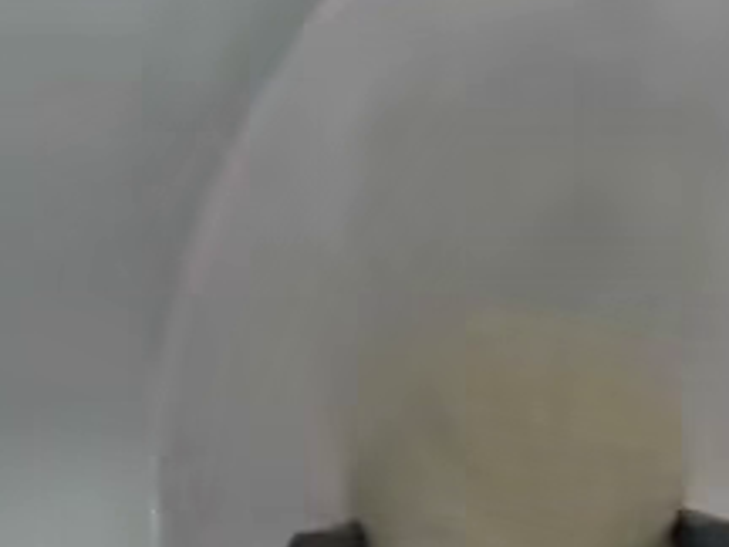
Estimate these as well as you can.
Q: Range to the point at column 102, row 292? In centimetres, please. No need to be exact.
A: Estimated at 23 cm.
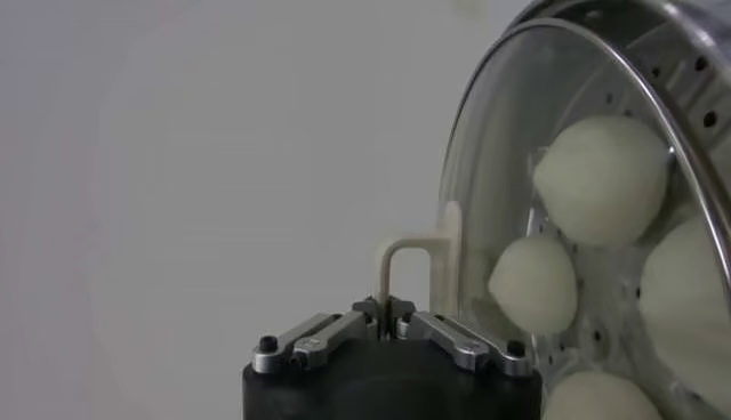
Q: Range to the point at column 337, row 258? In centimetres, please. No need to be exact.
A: Estimated at 56 cm.
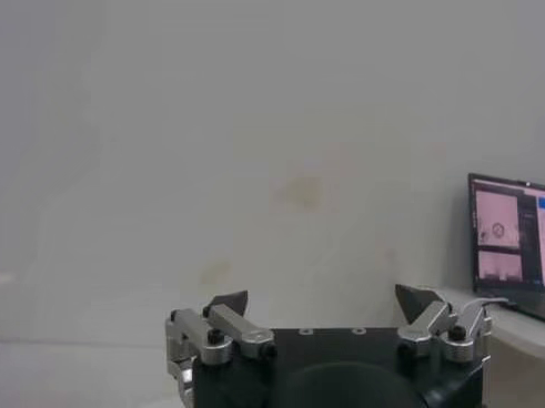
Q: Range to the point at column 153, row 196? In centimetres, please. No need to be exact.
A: Estimated at 70 cm.
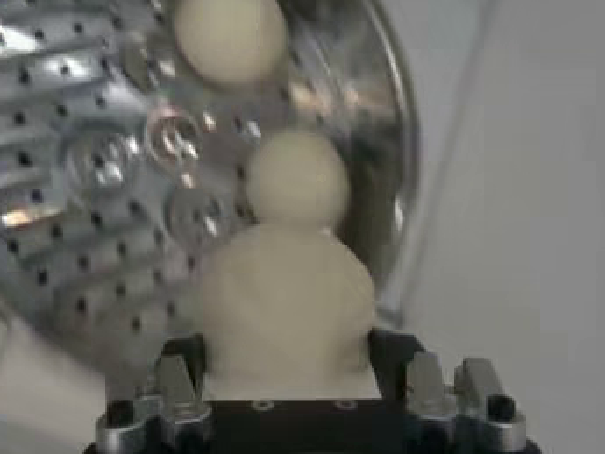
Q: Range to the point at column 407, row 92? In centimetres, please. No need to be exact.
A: Estimated at 41 cm.
